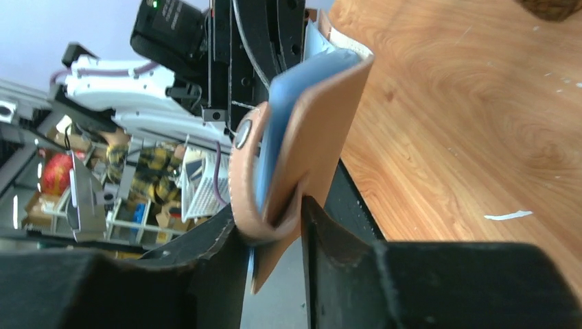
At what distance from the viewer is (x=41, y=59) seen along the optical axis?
0.65m

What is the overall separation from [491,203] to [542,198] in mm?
36

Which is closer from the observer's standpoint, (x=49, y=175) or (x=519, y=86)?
(x=519, y=86)

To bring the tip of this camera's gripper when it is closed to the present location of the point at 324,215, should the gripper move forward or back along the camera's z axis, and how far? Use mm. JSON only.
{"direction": "back", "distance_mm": 35}

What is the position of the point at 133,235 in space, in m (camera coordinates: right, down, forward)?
(-2.185, 1.027, 4.137)

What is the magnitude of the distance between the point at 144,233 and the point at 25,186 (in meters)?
1.66

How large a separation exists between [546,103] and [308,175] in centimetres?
21.8

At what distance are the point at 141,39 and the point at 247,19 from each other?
121 millimetres

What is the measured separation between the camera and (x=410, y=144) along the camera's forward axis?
0.34 metres

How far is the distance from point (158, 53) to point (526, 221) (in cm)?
33.1

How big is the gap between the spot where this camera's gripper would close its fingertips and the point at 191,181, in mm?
977

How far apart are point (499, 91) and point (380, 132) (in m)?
0.14

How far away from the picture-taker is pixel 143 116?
471 mm

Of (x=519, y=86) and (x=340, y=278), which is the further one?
(x=519, y=86)

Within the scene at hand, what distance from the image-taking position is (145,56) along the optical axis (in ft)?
0.88

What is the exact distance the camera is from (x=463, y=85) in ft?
0.96

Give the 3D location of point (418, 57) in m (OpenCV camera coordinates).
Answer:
(0.161, -0.129, 0.360)

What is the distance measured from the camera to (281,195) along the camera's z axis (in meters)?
0.12

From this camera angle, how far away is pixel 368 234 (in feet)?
1.17

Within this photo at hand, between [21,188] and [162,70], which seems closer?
[162,70]

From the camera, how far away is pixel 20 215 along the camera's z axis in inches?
151.56

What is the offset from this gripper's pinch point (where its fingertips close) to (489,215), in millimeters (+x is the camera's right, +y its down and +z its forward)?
(172, 26, 91)

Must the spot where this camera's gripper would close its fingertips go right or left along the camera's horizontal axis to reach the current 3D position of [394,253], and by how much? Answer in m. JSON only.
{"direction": "right", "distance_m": 0.018}

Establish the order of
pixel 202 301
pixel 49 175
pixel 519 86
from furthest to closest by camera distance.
1. pixel 49 175
2. pixel 519 86
3. pixel 202 301

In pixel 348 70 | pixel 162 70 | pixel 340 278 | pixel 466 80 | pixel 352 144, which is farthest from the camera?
pixel 352 144

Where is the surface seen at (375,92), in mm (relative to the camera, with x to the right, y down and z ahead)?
(124, -100, 417)

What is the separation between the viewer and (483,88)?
0.901 feet
